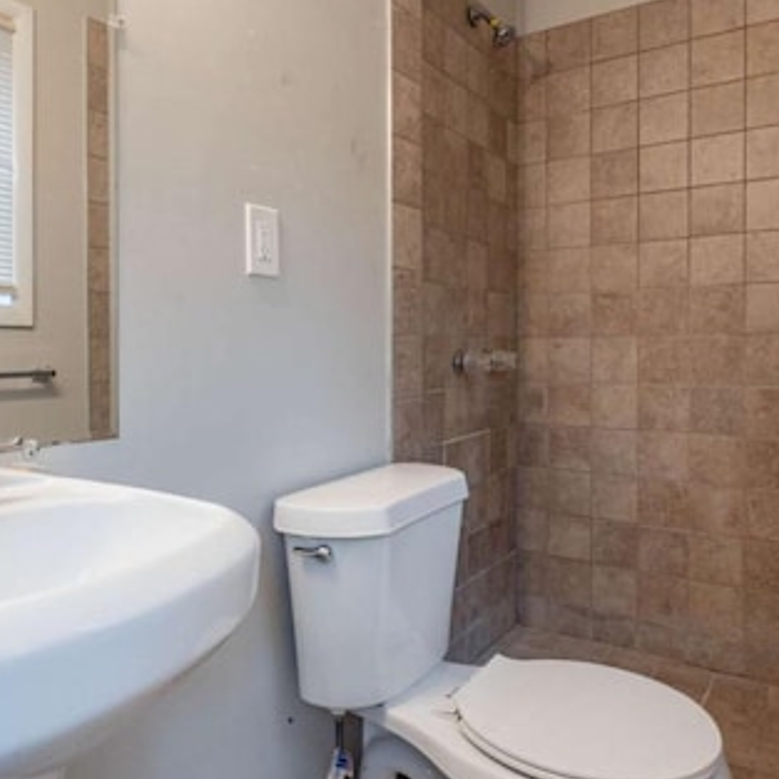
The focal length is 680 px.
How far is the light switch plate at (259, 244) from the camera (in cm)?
118.1
